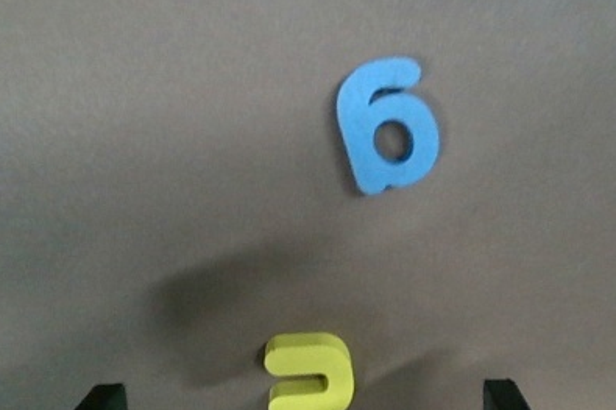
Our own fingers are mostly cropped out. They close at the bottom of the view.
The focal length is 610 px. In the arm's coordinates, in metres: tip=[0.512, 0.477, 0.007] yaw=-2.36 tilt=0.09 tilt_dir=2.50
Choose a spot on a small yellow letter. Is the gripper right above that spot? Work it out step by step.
Small yellow letter: at (308, 378)
Spot straight below the gripper: (307, 380)
Offset right in the picture: about 0.000 m
Offset up in the picture: about -0.003 m
Picture right, in the arm's axes = (cos(yaw), sin(yaw)) = (cos(-2.36), sin(-2.36)) = (-0.710, -0.704)
Picture up, in the arm's axes = (-sin(yaw), cos(yaw)) = (0.704, -0.710)
Move = offset right * picture right + offset up * picture up = 0.000 * (-0.710, -0.704) + (-0.003) * (0.704, -0.710) = (-0.002, 0.002) m
New position = tip + move = (0.512, 0.477) + (-0.002, 0.002) = (0.510, 0.479) m
Distance to move = sqrt((-0.002)^2 + 0.002^2) = 0.003 m
Lined up (within 0.02 m)? 0.003 < 0.02, so yes
